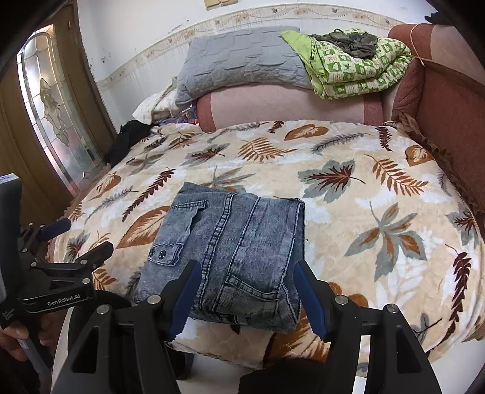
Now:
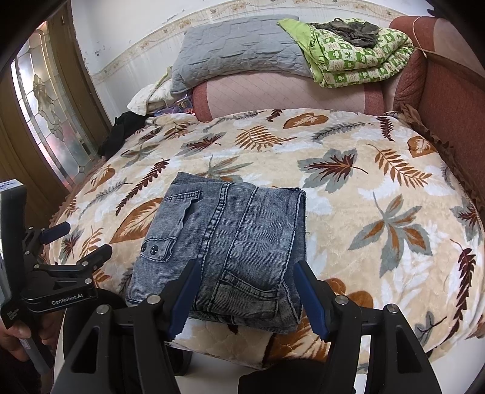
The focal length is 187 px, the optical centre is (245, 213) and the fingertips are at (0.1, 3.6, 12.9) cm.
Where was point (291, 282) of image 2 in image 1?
[291, 285]
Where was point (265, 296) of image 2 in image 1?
[266, 298]
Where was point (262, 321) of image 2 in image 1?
[263, 320]
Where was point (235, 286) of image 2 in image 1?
[238, 288]
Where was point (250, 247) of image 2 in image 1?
[252, 253]
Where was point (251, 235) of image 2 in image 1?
[253, 242]
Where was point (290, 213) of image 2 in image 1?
[290, 221]
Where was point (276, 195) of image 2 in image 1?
[277, 205]
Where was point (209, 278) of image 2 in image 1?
[215, 280]
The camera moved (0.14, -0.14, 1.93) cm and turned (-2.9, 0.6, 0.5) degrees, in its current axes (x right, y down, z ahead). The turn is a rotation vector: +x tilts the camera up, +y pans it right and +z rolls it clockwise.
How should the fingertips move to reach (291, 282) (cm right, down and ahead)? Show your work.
Same point in image 1: (291, 285)
Lens distortion: small
Corrected for the turn = (291, 285) rotated by (2.9, -0.6, -0.5) degrees = (289, 274)
Parallax in y = 274 - 282 = -8 px, too small to triangulate
Estimated depth: about 19.1 cm
Right of the camera: about 5.1 cm
Down from the camera: about 7.6 cm
From the fingertips = (right, down, depth) - fingertips = (5.1, 7.6, 19.1) - (0.1, 3.6, 12.9) = (5.0, 4.0, 6.2) cm
Between the fingers? no
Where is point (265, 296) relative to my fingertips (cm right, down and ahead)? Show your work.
Same point in image 1: (266, 298)
Lens distortion: too large to triangulate
Estimated depth: about 18.2 cm
Right of the camera: about 2.1 cm
Down from the camera: about 8.7 cm
From the fingertips = (right, down, depth) - fingertips = (2.1, 8.7, 18.2) - (0.1, 3.6, 12.9) = (2.0, 5.1, 5.3) cm
Between the fingers? no
